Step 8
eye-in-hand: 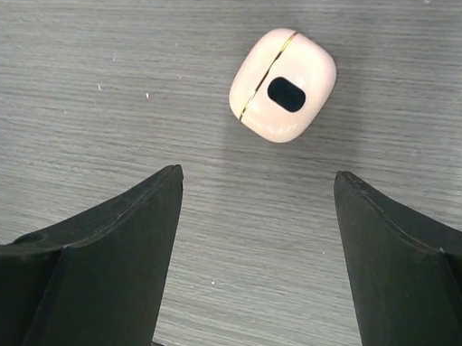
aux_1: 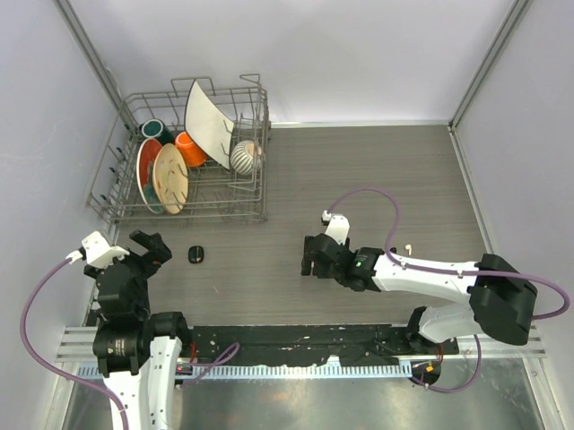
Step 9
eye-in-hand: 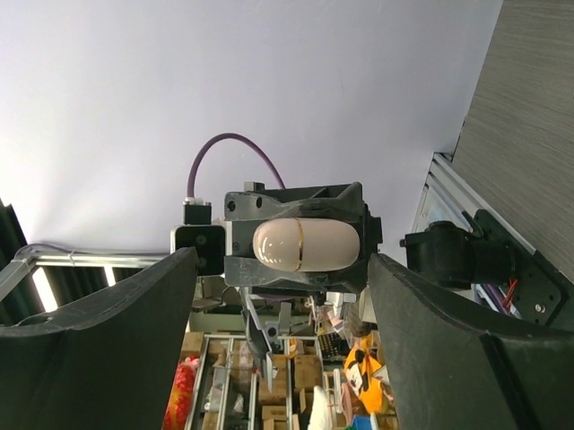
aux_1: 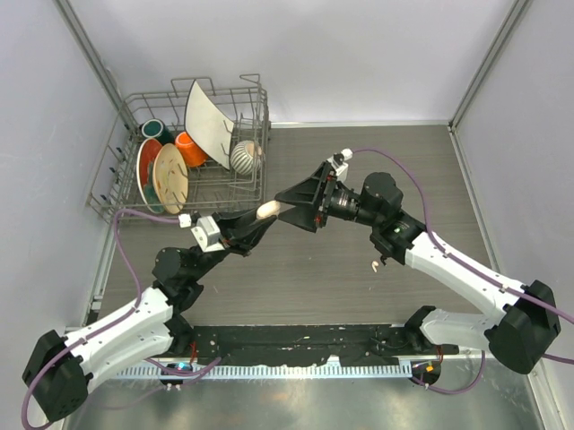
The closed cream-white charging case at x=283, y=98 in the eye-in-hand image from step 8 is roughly 4.3 centimeters across.
